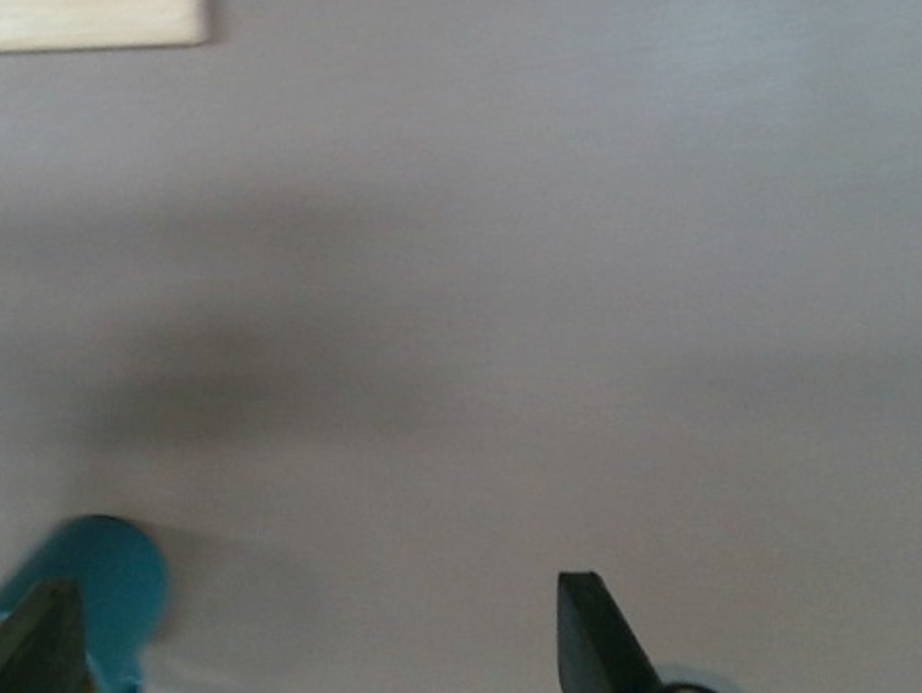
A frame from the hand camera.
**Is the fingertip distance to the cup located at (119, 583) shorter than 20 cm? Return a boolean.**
false

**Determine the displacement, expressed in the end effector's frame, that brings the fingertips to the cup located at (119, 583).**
left: 11.0 cm, then down: 10.5 cm, then forward: 21.6 cm

